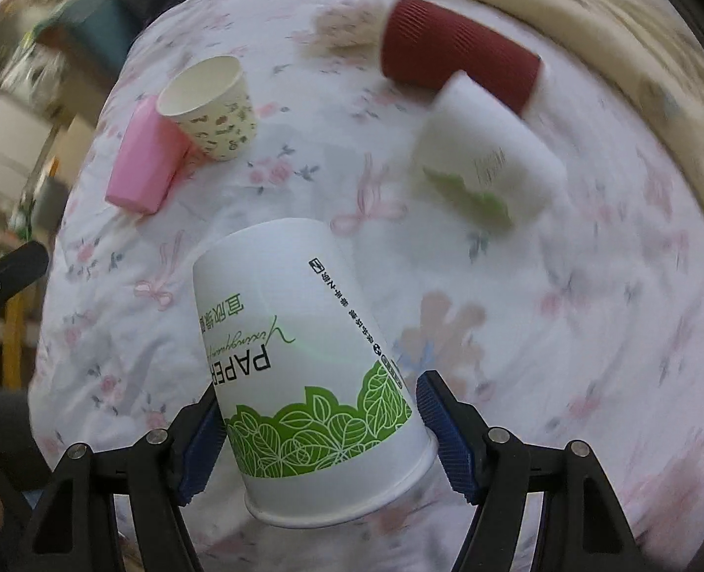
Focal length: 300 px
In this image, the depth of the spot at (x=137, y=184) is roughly 18.2 centimetres.
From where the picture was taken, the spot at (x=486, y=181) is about 14.9 centimetres away.
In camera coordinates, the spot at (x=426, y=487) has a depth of 13.2 centimetres.
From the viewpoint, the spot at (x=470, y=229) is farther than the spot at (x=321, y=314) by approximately 10.3 centimetres.
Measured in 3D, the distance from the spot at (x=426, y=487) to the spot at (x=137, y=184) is 28.2 centimetres.
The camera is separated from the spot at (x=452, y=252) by 17.7 centimetres.
